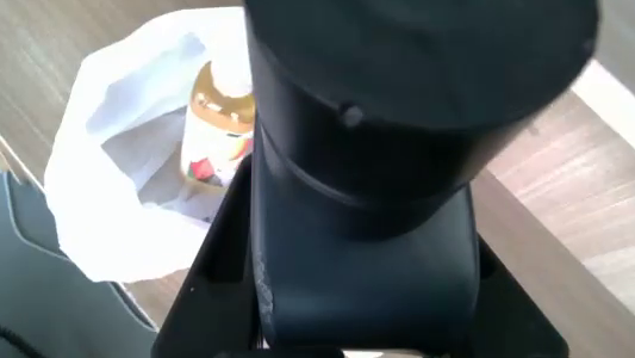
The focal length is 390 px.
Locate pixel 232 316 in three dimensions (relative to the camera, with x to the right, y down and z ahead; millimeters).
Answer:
(-17, 27, 75)

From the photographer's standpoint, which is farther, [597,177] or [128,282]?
[597,177]

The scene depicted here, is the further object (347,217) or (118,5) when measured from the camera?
(118,5)

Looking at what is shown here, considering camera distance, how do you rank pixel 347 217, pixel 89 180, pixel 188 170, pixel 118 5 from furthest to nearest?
pixel 118 5, pixel 188 170, pixel 89 180, pixel 347 217

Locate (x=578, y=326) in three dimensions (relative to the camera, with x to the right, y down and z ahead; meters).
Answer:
(0.349, 0.198, 0.536)

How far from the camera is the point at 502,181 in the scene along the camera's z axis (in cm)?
60.8

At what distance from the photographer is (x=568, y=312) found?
541mm

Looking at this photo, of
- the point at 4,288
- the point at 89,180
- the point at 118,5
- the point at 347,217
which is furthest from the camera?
the point at 4,288

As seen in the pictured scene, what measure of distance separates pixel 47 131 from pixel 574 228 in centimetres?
69.1

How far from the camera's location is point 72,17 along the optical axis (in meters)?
0.463

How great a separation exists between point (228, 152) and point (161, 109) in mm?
125

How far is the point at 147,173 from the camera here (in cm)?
40.0

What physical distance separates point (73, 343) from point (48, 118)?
0.754 metres

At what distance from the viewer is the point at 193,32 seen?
1.356 feet

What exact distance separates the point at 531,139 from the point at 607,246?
18.7 centimetres

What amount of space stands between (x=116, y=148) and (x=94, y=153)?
82 mm

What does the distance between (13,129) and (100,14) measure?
0.191 metres

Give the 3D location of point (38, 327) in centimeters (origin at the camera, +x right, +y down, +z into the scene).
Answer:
(-67.7, 36.1, 89.0)

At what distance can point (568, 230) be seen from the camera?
1.915 ft

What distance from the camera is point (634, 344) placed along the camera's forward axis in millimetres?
563

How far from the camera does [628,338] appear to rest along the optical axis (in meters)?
0.563

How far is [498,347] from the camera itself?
0.073 meters

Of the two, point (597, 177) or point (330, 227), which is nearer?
point (330, 227)
